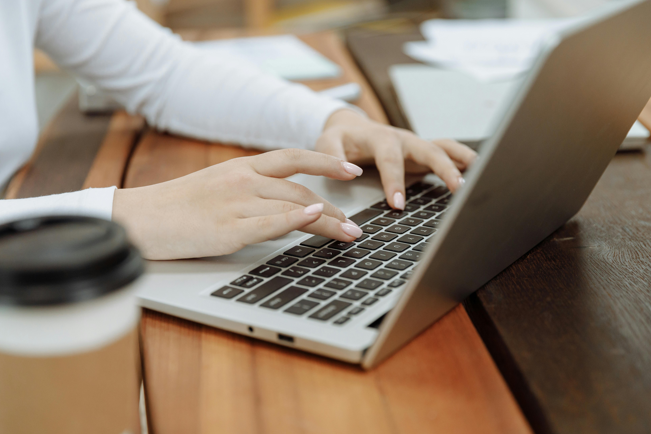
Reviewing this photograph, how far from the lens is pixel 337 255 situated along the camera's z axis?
0.44 meters

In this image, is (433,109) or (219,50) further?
(219,50)

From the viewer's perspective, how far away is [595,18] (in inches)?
11.8

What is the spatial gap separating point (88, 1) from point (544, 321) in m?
0.73

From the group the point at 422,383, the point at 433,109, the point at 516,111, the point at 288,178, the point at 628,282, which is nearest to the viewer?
the point at 516,111

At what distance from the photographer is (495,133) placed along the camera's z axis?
0.28 meters

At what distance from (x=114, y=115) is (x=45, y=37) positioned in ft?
0.49

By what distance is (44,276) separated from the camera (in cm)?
20

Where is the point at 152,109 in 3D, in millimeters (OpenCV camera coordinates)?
(-261, -162, 809)

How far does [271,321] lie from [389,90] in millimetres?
650

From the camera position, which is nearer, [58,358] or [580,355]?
[58,358]

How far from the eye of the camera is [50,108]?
6.68 ft

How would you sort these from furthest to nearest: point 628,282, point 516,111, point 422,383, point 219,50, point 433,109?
point 219,50 > point 433,109 > point 628,282 > point 422,383 > point 516,111

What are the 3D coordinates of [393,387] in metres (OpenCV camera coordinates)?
(0.04, 0.11, 0.33)

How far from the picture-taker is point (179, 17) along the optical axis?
2.50m

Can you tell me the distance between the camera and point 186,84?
0.81m

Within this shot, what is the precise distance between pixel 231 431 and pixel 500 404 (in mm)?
159

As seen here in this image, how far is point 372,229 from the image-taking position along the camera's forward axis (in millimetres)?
492

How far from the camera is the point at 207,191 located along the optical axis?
1.52 ft

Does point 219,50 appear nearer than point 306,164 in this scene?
No

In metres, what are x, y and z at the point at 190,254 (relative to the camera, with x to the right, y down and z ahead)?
(-0.11, 0.03, 0.44)

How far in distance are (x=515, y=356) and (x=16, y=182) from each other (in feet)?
1.96

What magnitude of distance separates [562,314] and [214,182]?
0.30 meters
